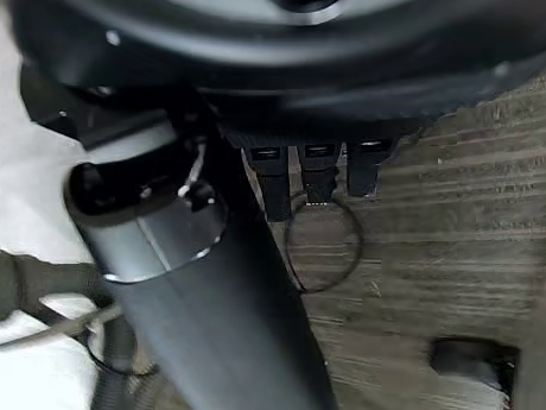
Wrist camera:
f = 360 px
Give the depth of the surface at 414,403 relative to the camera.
I'd say 0.645 m.
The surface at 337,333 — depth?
I'd say 0.724 m.
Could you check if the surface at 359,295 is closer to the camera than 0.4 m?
no
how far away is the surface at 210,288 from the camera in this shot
Maybe 0.075 m.
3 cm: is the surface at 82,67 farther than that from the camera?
yes
